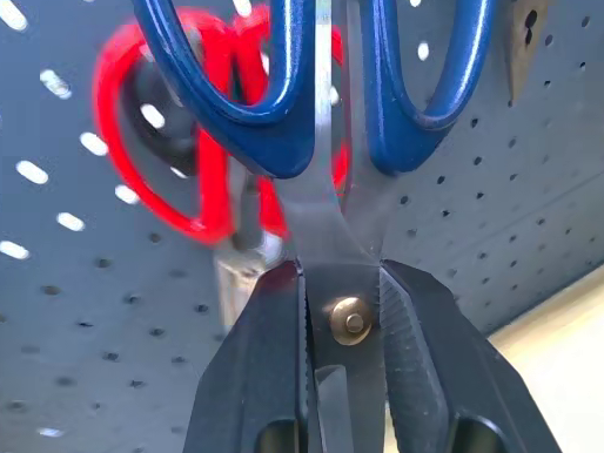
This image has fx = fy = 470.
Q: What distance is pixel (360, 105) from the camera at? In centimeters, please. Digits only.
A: 8.8
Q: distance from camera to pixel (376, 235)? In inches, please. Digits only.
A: 3.8
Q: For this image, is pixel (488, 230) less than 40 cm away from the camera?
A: yes
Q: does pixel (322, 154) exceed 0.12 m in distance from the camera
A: no
